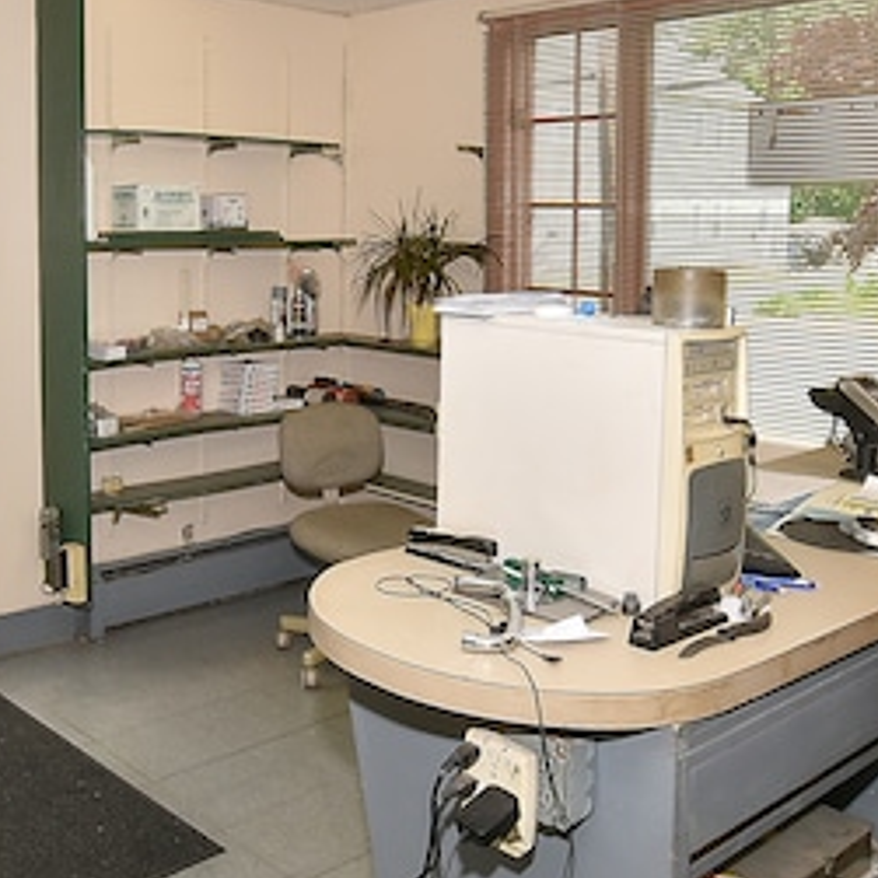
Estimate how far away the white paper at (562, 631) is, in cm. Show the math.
Edges: (521, 640), (599, 629)
Physical span ≈ 10.9 cm
Span in the image = √((599 − 521)² + (640 − 629)²) = 79 px
Focal length ≈ 1220 px
Distance = focal length × physical span / span in the image = 1220 × 10.9 / 79 = 168.3 cm
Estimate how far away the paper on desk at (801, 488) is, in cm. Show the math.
Edges: (751, 497), (839, 480)
Physical span ≈ 20.8 cm
Span in the image = √((839 − 751)² + (497 − 480)²) = 90 px
Distance = focal length × physical span / span in the image = 1220 × 20.8 / 90 = 282.0 cm
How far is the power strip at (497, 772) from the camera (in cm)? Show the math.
Edges: (501, 733), (507, 857)
Physical span ≈ 16.0 cm
Span in the image = √((507 − 501)² + (857 − 733)²) = 124 px
Distance = focal length × physical span / span in the image = 1220 × 16.0 / 124 = 157.4 cm
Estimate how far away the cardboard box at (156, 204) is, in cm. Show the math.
Edges: (109, 208), (202, 208)
Physical span ≈ 36.4 cm
Span in the image = 202 − 109 = 93 px
Distance = focal length × physical span / span in the image = 1220 × 36.4 / 93 = 477.5 cm
